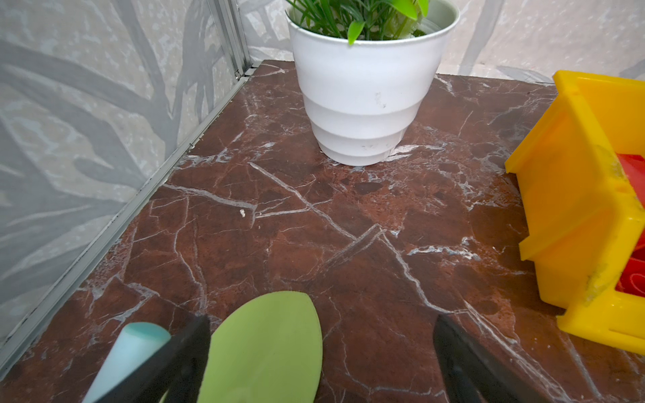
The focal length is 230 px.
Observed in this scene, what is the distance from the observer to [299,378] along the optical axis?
134 mm

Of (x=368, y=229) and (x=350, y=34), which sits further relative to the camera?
(x=368, y=229)

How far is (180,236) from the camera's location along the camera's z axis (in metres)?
0.200

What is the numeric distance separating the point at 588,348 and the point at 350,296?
0.151m

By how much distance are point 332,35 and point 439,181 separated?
15.7 centimetres

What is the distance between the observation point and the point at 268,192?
0.736ft

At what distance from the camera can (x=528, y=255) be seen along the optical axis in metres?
0.167

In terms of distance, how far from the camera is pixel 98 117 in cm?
24.3

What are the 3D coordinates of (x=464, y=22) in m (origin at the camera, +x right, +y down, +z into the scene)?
(0.205, -0.237, 0.322)

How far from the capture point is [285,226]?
0.662 ft

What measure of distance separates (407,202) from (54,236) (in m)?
0.346

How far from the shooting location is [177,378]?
7.6 cm

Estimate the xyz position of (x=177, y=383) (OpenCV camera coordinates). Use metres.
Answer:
(-0.051, 0.060, 0.080)

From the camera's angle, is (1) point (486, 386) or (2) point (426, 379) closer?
(1) point (486, 386)

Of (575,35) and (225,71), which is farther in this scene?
(225,71)

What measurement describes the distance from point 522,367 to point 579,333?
3.5cm

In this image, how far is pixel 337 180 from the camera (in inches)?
9.07
